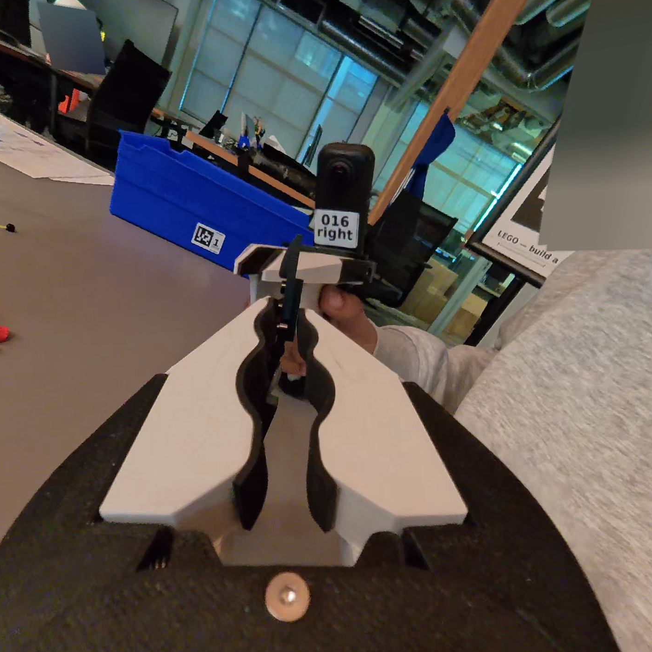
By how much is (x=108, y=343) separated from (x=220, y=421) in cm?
21.8

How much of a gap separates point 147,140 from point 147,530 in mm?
602

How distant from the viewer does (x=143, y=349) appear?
269 millimetres

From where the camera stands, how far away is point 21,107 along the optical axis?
7.655ft

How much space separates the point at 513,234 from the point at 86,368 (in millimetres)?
810

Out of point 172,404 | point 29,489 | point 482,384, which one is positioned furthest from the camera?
point 482,384

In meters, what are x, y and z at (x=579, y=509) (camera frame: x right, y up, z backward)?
(0.135, -0.100, -0.210)

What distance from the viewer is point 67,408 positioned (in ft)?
0.617

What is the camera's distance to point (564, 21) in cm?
272.9

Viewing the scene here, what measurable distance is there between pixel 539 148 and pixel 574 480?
765 millimetres

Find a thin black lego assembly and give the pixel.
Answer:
(290,283)

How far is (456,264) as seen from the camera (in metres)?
4.875

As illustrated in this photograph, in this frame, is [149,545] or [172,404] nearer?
[149,545]

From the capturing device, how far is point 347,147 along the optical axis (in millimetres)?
297

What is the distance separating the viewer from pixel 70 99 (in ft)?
9.964

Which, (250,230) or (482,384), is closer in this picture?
(482,384)

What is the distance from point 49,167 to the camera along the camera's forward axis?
0.514 m

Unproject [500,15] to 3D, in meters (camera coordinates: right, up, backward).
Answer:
(1.068, 1.939, -2.555)
